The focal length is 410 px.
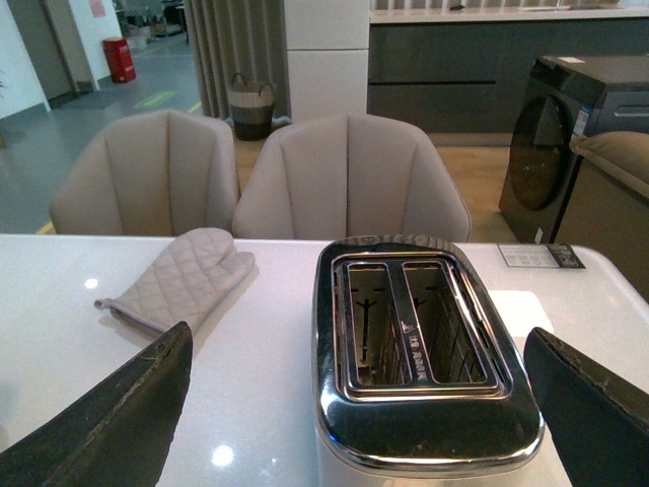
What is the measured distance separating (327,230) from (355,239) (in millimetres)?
500

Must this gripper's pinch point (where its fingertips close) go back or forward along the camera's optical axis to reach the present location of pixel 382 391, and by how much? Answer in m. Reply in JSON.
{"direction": "forward", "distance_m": 0.170}

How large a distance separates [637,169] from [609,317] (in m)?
0.905

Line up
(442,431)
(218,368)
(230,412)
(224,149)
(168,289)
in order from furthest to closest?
(224,149), (168,289), (218,368), (230,412), (442,431)

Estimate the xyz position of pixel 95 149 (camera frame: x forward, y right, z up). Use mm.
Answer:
(943, -538, 232)

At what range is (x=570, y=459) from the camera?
0.084 meters

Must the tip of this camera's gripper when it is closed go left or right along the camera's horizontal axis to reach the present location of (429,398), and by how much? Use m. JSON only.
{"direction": "right", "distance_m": 0.061}

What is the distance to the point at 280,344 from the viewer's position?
558mm

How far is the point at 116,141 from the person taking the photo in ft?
3.143

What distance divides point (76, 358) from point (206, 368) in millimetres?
180

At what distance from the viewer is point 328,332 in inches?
12.43

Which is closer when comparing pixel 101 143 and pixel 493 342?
pixel 493 342

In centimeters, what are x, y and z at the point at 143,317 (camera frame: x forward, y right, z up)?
(54.6, -24.6, -9.3)

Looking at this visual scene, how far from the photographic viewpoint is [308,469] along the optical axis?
0.414m

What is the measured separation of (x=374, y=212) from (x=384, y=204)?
2.9 cm

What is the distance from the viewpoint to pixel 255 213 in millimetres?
829

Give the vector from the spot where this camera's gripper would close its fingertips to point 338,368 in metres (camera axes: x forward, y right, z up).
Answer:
(0.185, 0.002, -0.063)

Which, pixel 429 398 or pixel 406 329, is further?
pixel 406 329

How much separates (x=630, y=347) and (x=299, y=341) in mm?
456

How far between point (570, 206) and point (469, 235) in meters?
1.119

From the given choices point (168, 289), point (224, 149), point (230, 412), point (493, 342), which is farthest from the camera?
point (224, 149)

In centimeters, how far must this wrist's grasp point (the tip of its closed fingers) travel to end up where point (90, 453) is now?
5.9

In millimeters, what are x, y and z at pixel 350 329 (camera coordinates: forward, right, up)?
(319, 20, -64)

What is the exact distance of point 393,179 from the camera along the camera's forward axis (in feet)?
2.909

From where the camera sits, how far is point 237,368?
523 mm

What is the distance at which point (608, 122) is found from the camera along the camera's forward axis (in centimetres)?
151.4
